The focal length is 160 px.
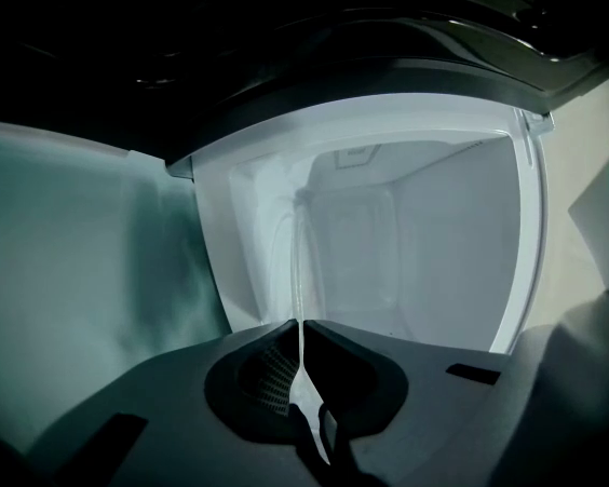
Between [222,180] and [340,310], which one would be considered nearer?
[222,180]

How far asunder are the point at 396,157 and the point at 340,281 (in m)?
0.266

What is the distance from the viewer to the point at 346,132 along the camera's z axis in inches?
2.72

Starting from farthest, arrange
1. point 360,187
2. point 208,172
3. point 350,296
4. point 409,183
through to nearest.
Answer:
1. point 350,296
2. point 360,187
3. point 409,183
4. point 208,172

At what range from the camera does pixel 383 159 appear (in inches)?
7.84

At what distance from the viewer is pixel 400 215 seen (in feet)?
0.947

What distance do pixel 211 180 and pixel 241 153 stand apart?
0.027m

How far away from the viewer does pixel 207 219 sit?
0.313 feet

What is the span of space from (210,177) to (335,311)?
0.366 meters

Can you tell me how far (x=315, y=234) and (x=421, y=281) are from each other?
0.710ft

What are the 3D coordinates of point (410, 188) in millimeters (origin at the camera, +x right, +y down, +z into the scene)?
(175, -89, 235)

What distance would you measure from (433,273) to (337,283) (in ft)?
0.644

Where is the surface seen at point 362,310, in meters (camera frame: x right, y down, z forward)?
(0.133, 0.153, 0.352)

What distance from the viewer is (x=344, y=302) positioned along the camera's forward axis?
1.195ft

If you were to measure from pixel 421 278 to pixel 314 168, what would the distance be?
24.4cm

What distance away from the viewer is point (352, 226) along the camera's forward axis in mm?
326

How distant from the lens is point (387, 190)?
11.49 inches

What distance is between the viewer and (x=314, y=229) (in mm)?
340

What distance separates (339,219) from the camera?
0.329 metres

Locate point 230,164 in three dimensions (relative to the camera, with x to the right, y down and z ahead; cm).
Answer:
(-4.3, -4.7, 8.4)

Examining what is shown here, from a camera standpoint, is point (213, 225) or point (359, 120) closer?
point (359, 120)

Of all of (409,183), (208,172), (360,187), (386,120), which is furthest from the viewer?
(360,187)

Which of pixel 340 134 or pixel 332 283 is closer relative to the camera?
pixel 340 134
